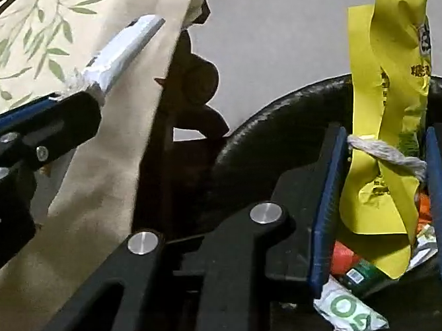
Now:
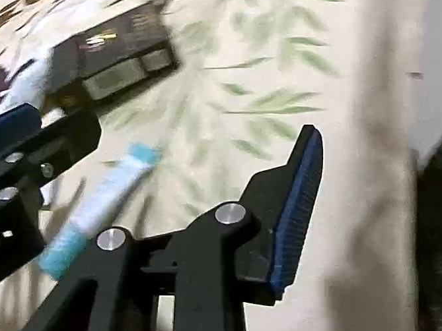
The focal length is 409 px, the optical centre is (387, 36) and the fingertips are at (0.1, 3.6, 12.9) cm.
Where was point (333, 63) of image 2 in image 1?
[65, 71]
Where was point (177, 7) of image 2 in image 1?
out of view
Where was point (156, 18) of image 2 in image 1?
out of view
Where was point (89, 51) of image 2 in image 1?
out of view
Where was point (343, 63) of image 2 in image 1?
[72, 71]
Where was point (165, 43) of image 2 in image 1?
out of view
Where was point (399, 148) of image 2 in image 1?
[128, 149]
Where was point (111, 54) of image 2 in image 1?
out of view
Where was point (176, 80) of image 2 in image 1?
out of view
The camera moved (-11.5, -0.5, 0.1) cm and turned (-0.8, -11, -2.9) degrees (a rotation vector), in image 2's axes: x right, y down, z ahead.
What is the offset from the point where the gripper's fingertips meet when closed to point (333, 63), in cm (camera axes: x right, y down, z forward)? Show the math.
Match in image 1: (65, 71)
Lens distortion: too large to triangulate
Depth ≈ 20.6 cm
Right of the camera = (x - centre x) × depth / focal length = (333 - 387) × 20.6 / 409 = -2.7 cm
Down from the camera = (y - centre y) × depth / focal length = (63 - 36) × 20.6 / 409 = 1.4 cm
From the fingertips = (right, down, depth) - fingertips = (-2.7, 1.4, 20.6) - (0.1, 3.6, 12.9) = (-2.8, -2.2, 7.7) cm
If I closed now, would that point be between the fingertips? no
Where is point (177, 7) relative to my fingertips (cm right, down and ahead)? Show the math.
Match in image 1: out of view, so can't triangulate
Depth ≈ 27.4 cm
Right of the camera ≈ -15.6 cm
Down from the camera ≈ -2.2 cm
From the fingertips = (right, down, depth) - fingertips = (-15.6, -2.2, 27.4) - (0.1, 3.6, 12.9) = (-15.7, -5.8, 14.5) cm
If I closed now, would that point be between the fingertips? no
